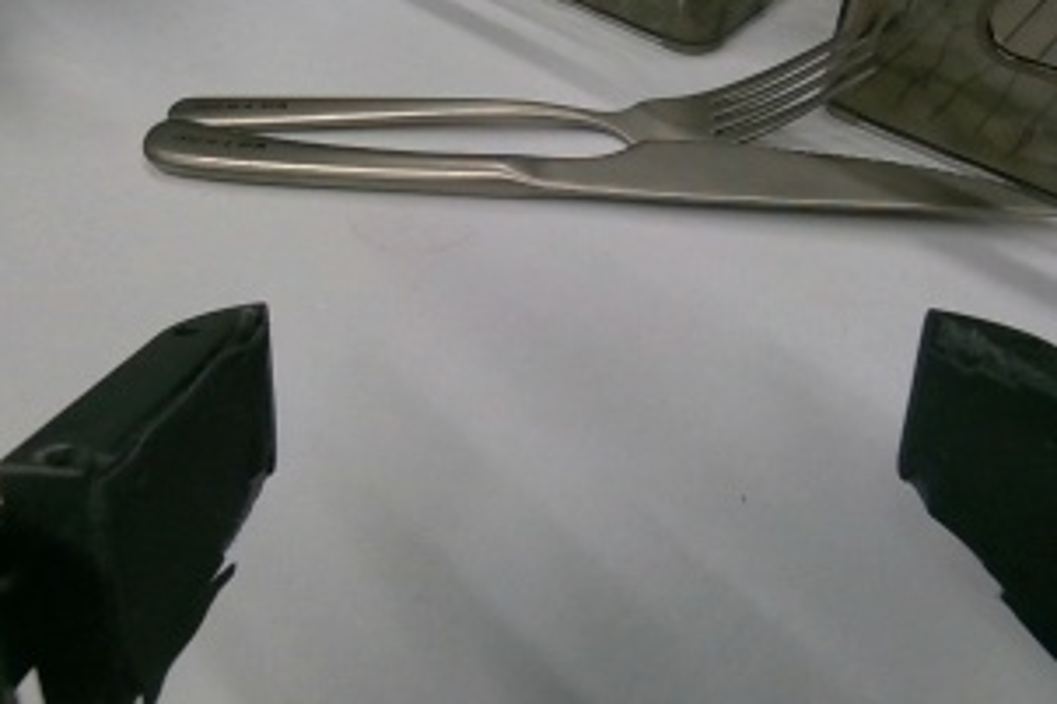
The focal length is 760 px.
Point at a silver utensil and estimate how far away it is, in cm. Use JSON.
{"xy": [656, 169], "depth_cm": 18.7}
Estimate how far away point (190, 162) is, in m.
0.205
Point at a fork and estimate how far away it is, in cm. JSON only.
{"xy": [736, 113], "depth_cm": 19.9}
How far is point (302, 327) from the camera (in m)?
0.169
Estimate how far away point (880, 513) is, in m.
0.129
